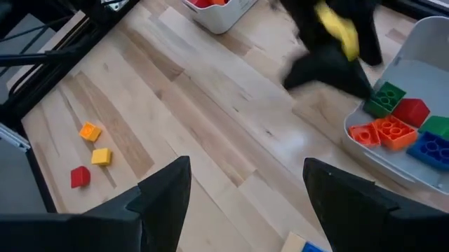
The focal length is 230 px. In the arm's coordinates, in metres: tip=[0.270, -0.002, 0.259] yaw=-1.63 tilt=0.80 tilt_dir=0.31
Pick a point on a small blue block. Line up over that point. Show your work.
Small blue block: at (429, 150)
Where the gripper would land: (296, 200)
Error right in the image ~ 0.174 m
Error up in the image ~ 0.058 m
Image right, in the arm's axes = (cos(yaw), sin(yaw)) = (cos(-1.63), sin(-1.63)) = (-0.059, -0.998)
Image up, in the arm's axes = (-sin(yaw), cos(yaw)) = (0.998, -0.059)
Move = error right * image right + error up * image up = 0.174 * (-0.059, -0.998) + 0.058 * (0.998, -0.059) = (0.048, -0.177) m
Goal = tip + move = (0.270, -0.002) + (0.048, -0.177) = (0.318, -0.179) m
Distance to move = sqrt(0.048**2 + (-0.177)**2) = 0.183 m
Lined up before the move (within 0.02 m)? 0.183 >= 0.02, so no
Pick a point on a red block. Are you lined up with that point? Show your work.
Red block: at (412, 111)
Where the gripper would land: (296, 200)
Error right in the image ~ 0.168 m
Error up in the image ~ 0.114 m
Image right, in the arm's axes = (cos(yaw), sin(yaw)) = (cos(-1.63), sin(-1.63)) = (-0.059, -0.998)
Image up, in the arm's axes = (-sin(yaw), cos(yaw)) = (0.998, -0.059)
Move = error right * image right + error up * image up = 0.168 * (-0.059, -0.998) + 0.114 * (0.998, -0.059) = (0.104, -0.174) m
Goal = tip + move = (0.270, -0.002) + (0.104, -0.174) = (0.374, -0.176) m
Distance to move = sqrt(0.104**2 + (-0.174)**2) = 0.203 m
Lined up (within 0.02 m)? 0.203 >= 0.02, so no
